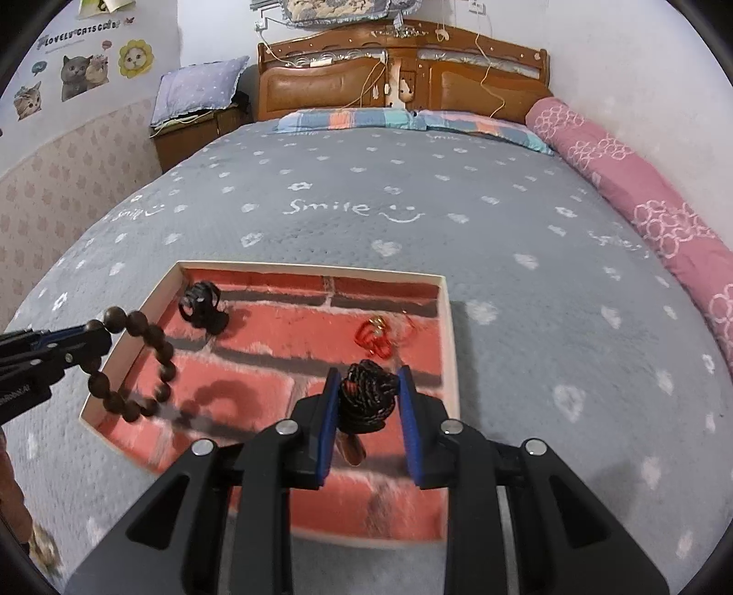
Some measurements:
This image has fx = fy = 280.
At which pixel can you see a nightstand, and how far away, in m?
(x=192, y=138), 1.273 m
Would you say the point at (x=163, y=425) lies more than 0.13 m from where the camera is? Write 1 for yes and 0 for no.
1
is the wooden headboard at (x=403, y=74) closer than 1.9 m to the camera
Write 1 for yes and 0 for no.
1
